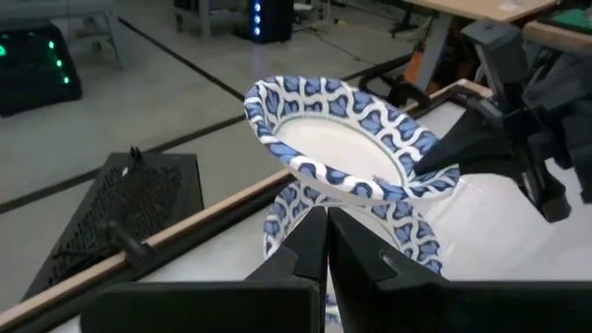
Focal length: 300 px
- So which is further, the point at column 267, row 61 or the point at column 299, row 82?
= point at column 267, row 61
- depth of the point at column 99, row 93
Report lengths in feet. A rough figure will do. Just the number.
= 7
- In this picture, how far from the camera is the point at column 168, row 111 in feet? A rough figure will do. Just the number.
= 7
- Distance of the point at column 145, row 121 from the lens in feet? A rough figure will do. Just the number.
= 6
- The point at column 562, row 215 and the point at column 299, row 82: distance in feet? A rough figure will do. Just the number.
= 1
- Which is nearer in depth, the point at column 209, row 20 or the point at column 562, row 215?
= point at column 562, row 215
